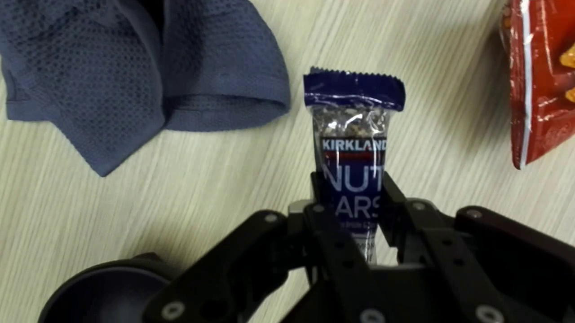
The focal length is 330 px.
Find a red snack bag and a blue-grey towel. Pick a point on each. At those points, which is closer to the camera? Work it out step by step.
Red snack bag: at (541, 19), depth ≈ 19.5 cm
Blue-grey towel: at (124, 68), depth ≈ 25.7 cm
Depths: 19.5 < 25.7
Closer to the camera: red snack bag
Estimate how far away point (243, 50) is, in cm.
23.3
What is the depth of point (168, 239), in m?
0.283
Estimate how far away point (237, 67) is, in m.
0.239
